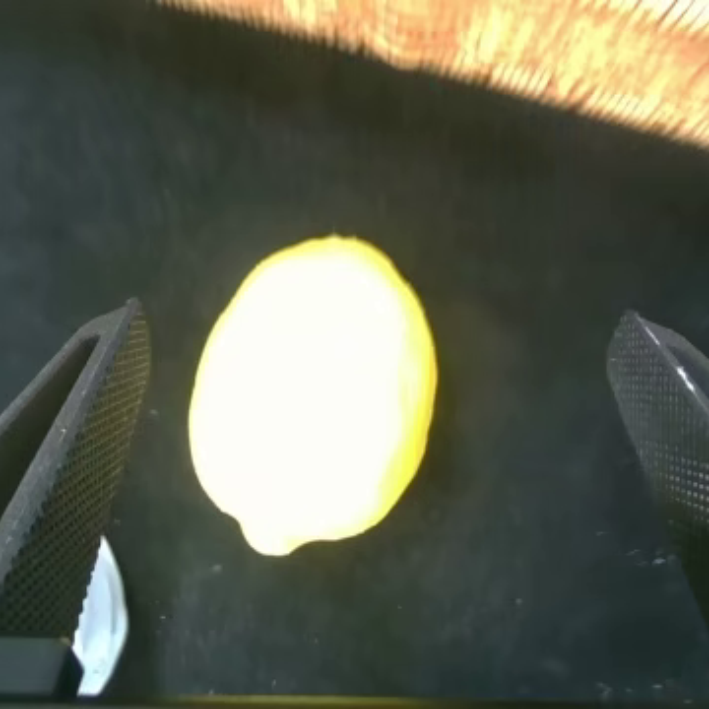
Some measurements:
Confirm or deny: the lemon near (312, 394) is wider than 4 inches. Answer yes or no.
no
From where this photo was taken, how far away is the lemon near (312, 394)? I need it in inches. Tell me briefly.
It's roughly 6.5 inches from the lens.
